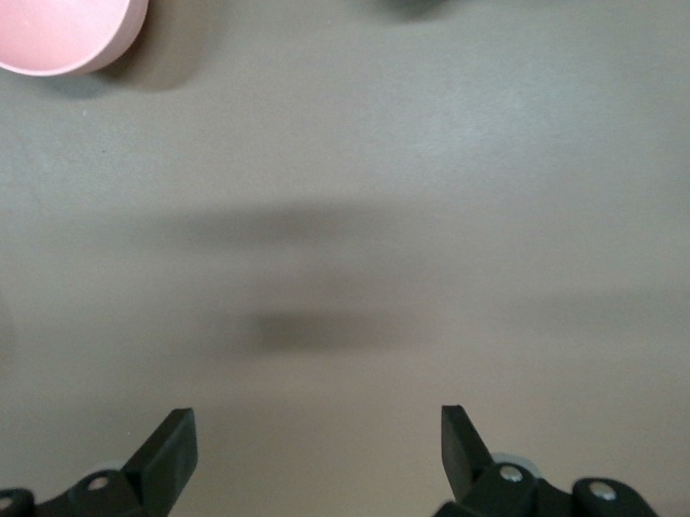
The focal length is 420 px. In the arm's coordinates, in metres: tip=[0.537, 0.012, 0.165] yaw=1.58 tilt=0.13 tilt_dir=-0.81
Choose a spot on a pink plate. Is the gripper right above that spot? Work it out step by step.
Pink plate: pixel (49, 37)
Where the gripper would land: (352, 291)
Gap right in the picture ≈ -0.214 m
Gap up in the picture ≈ 0.190 m
Picture right, in the arm's axes = (cos(yaw), sin(yaw)) = (cos(1.58), sin(1.58)) = (-0.009, 1.000)
Picture up, in the arm's axes = (-sin(yaw), cos(yaw)) = (-1.000, -0.009)
Move = gap right · picture right + gap up · picture up = -0.214 · (-0.009, 1.000) + 0.190 · (-1.000, -0.009) = (-0.188, -0.216) m
Target = tip + move = (0.537, 0.012) + (-0.188, -0.216) = (0.349, -0.204) m
Distance to move = √((-0.188)² + (-0.216)²) = 0.286 m
Lined up (within 0.02 m)? 0.286 ≥ 0.02, so no
